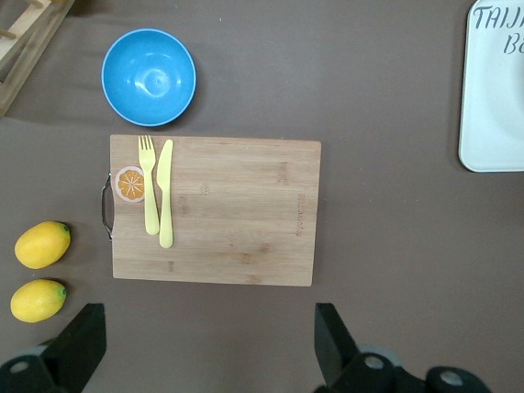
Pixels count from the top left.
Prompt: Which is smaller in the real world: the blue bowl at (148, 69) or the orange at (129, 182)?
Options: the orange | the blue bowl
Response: the orange

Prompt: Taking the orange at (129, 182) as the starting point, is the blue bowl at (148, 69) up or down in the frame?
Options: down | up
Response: up

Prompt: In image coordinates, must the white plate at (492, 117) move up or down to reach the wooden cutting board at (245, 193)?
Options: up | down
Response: down

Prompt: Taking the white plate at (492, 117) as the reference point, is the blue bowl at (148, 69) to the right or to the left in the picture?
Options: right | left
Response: left

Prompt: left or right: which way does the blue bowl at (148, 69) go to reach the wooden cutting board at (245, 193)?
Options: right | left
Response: right

